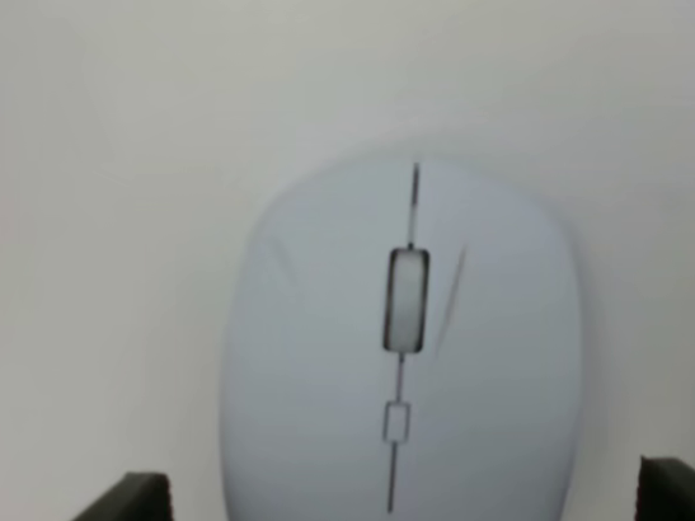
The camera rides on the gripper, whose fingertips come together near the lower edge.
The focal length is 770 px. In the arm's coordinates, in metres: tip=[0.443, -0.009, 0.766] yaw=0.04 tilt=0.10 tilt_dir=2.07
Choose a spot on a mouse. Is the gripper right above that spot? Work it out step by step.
Mouse: at (400, 393)
Where the gripper would land: (395, 443)
Error right in the image ≈ 0.001 m
Error up in the image ≈ 0.009 m
Image right, in the arm's axes = (cos(yaw), sin(yaw)) = (cos(0.04), sin(0.04)) = (0.999, 0.040)
Image up, in the arm's axes = (-sin(yaw), cos(yaw)) = (-0.040, 0.999)
Move = error right × image right + error up × image up = 0.001 × (0.999, 0.040) + 0.009 × (-0.040, 0.999) = (0.001, 0.009) m
Goal = tip + move = (0.443, -0.009) + (0.001, 0.009) = (0.444, 0.000) m
Distance to move = √(0.001² + 0.009²) = 0.009 m
Lined up (within 0.02 m)? 0.009 < 0.02, so yes
